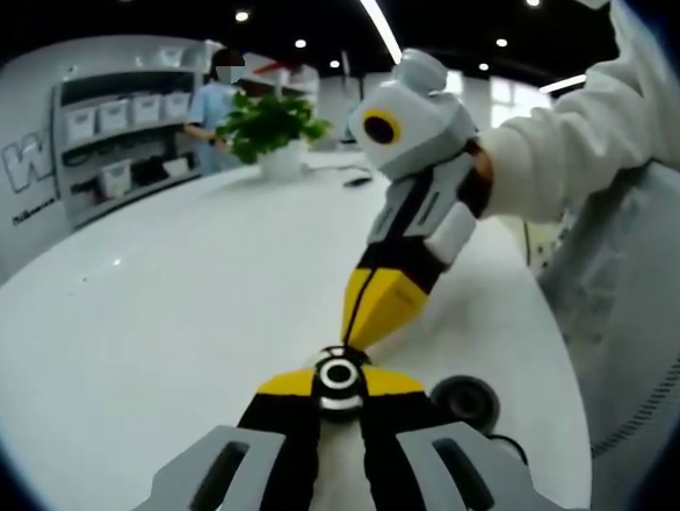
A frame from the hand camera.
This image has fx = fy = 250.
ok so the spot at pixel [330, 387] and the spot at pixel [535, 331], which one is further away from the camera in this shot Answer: The spot at pixel [535, 331]
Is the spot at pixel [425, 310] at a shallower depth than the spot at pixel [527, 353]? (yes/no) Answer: No
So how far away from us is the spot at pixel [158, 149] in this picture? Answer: 191.9 cm
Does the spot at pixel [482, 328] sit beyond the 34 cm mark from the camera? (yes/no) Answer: No
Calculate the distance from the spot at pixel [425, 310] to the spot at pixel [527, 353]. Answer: 9.5 cm
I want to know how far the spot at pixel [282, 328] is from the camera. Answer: 18.0 cm
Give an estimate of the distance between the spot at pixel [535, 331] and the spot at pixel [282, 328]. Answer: 21.1 cm
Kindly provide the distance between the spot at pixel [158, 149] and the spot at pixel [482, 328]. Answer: 293.0 cm
